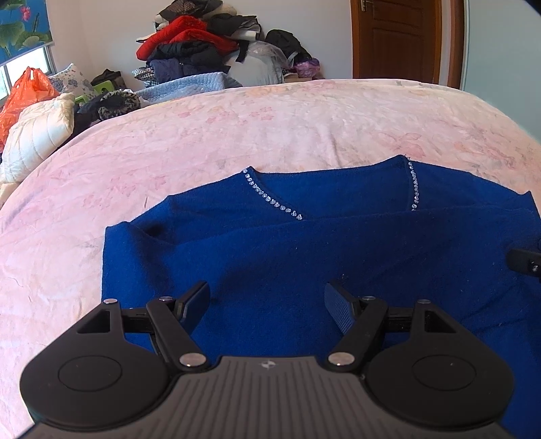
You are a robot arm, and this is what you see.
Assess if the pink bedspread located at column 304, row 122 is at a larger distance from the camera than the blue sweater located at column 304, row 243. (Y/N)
Y
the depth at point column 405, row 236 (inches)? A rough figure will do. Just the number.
7
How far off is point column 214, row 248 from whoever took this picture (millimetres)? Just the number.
197
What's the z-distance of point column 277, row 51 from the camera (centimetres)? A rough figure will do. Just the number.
154
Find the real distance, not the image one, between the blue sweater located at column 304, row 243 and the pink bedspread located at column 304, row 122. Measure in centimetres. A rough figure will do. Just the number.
26
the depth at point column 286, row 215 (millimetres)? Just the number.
226
